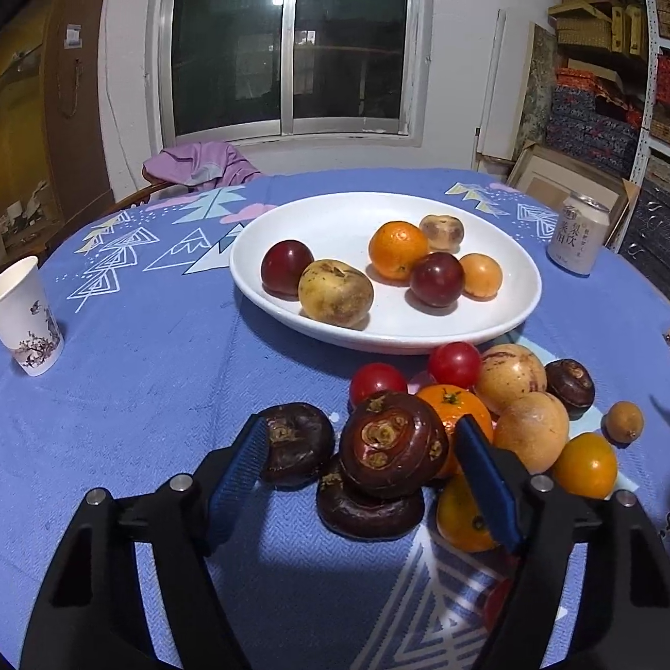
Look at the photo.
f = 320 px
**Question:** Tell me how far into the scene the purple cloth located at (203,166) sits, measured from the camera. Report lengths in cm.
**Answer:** about 81.6 centimeters

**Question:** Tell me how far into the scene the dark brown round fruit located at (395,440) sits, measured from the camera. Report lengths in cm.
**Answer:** about 10.8 centimeters

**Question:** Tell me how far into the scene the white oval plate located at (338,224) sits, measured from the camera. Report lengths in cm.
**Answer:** about 32.3 centimeters

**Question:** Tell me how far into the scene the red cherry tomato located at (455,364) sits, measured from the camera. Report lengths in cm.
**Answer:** about 14.7 centimeters

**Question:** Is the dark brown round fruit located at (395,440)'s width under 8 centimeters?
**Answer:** yes

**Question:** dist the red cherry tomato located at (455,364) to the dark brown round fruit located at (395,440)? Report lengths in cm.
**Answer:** about 5.6 centimeters

